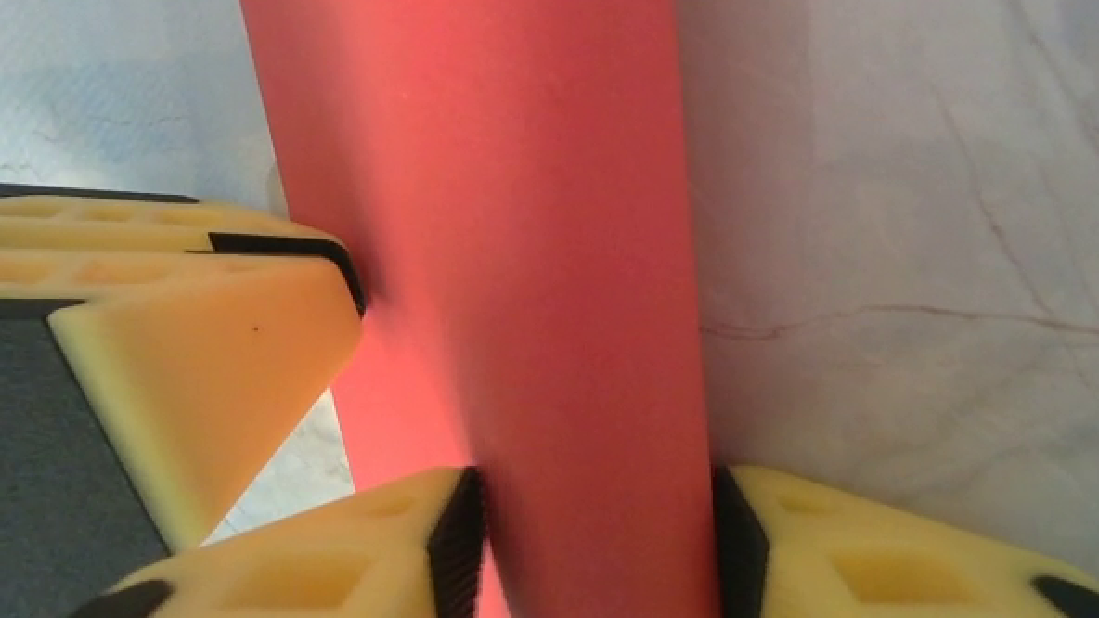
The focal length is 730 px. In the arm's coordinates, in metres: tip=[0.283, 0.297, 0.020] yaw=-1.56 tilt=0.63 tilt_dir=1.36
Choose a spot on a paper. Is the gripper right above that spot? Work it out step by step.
Paper: pixel (502, 151)
Going straight down, the gripper lands at: (596, 502)
Gap right in the picture ≈ -0.003 m
Gap up in the picture ≈ 0.047 m
Picture right, in the arm's axes = (cos(yaw), sin(yaw)) = (cos(-1.56), sin(-1.56)) = (0.011, -1.000)
Picture up, in the arm's axes = (-sin(yaw), cos(yaw)) = (1.000, 0.011)
Move = gap right × picture right + gap up × picture up = -0.003 × (0.011, -1.000) + 0.047 × (1.000, 0.011) = (0.047, 0.004) m
Goal = tip + move = (0.283, 0.297) + (0.047, 0.004) = (0.330, 0.301) m
Length of the move = √(0.047² + 0.004²) = 0.047 m
Lined up (within 0.02 m)? 0.047 ≥ 0.02, so no
